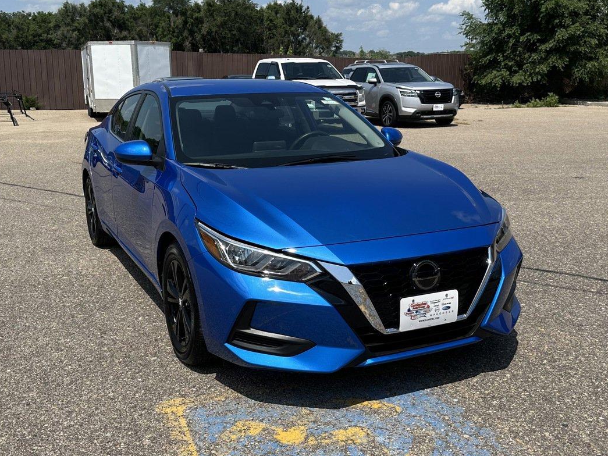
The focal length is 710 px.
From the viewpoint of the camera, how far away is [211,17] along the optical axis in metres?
73.8

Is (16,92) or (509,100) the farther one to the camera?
(509,100)

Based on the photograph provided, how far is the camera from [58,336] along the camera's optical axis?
4383 mm

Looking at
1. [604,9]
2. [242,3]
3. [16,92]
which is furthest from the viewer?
[242,3]

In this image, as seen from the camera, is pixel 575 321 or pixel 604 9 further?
pixel 604 9

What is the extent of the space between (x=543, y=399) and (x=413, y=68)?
60.3ft

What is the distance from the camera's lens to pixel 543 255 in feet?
20.2

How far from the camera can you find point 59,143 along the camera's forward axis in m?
15.5

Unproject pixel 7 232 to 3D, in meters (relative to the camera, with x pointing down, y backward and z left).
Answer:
(0.05, -7.09, 3.01)

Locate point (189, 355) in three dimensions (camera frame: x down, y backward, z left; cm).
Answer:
(68, -381, 62)

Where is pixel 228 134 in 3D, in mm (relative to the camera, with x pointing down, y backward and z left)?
(-614, -4614, 497)

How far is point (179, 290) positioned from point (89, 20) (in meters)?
77.1

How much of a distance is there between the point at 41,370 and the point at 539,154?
11.5 m

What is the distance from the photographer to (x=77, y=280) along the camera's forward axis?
18.1 ft

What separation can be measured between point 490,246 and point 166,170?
76.3 inches

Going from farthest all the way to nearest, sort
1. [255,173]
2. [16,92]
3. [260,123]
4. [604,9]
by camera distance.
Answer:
[604,9], [16,92], [260,123], [255,173]

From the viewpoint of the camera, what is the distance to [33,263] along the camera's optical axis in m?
5.99

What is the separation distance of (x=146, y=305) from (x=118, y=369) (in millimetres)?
1042

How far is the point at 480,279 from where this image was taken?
351 centimetres

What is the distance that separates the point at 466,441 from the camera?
3.17 meters

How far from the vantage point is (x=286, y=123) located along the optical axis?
488 cm

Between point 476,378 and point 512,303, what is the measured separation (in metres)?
0.44
